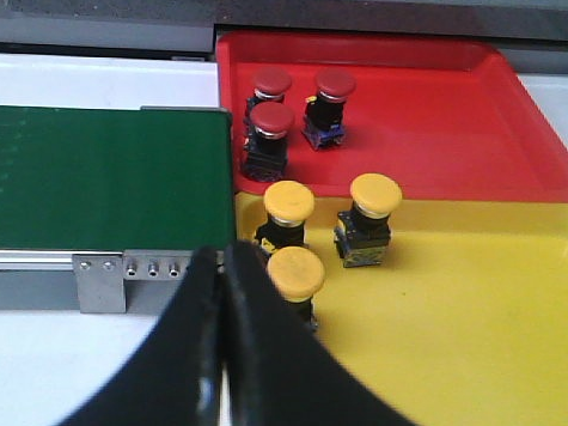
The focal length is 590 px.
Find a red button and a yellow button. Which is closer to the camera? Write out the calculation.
Red button: pixel (269, 116), depth ≈ 49.6 cm
Yellow button: pixel (297, 269), depth ≈ 38.3 cm
Compare the depths: 38.3 < 49.6
Closer to the camera: yellow button
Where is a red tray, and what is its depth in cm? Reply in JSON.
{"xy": [440, 116], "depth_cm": 62.7}
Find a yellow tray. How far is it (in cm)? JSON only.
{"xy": [475, 329], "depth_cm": 44.0}
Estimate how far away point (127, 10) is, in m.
0.63
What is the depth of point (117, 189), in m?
0.43
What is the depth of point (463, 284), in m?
0.47
